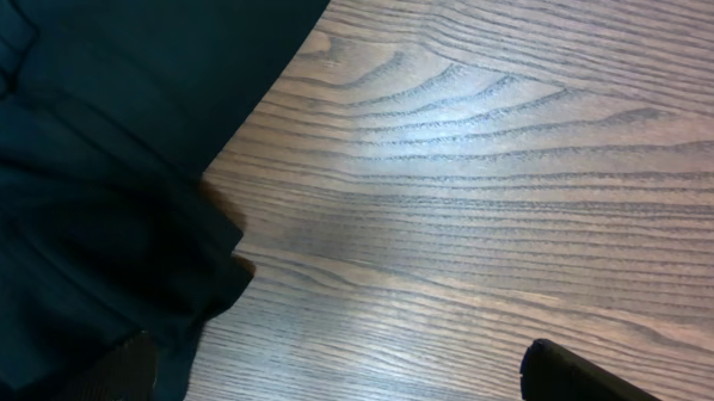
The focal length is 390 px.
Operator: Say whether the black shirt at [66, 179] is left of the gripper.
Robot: yep
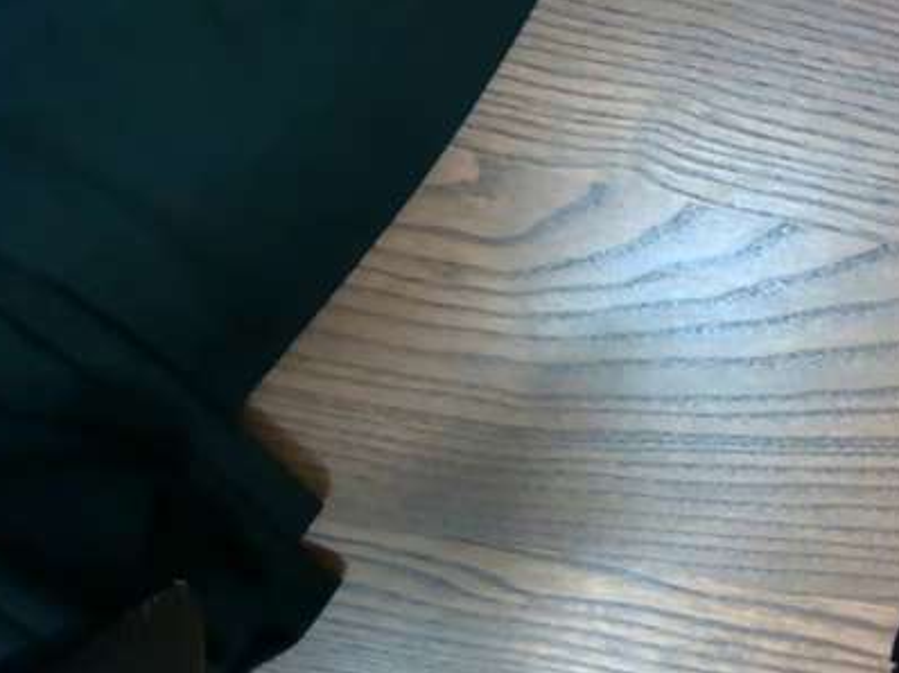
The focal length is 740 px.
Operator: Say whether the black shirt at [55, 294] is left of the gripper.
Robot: yep
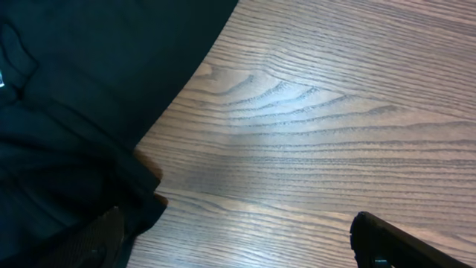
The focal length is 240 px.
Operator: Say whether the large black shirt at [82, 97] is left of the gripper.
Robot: yep
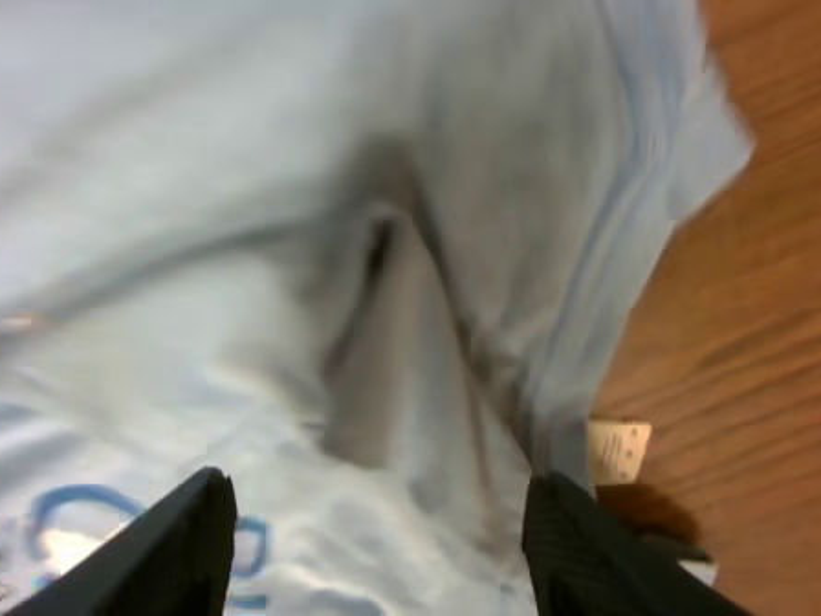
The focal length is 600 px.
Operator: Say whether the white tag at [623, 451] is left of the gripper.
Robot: nope
